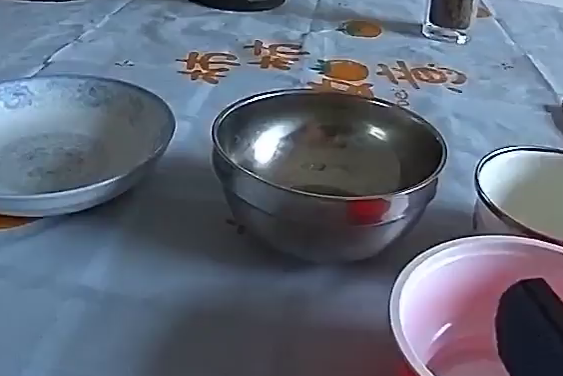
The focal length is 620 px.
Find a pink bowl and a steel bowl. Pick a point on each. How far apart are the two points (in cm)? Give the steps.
Pink bowl: at (447, 292), depth ≈ 25.3 cm
Steel bowl: at (325, 175), depth ≈ 34.7 cm
Offset in the image plane ≈ 6.1 cm
Depth offset = 34.7 - 25.3 = 9.4 cm
Straight-line distance = √(offset in the image plane² + depth offset²) = √(6.1² + 9.4²) = 11.2 cm
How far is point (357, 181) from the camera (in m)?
0.335
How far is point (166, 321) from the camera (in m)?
0.277
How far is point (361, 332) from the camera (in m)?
0.273
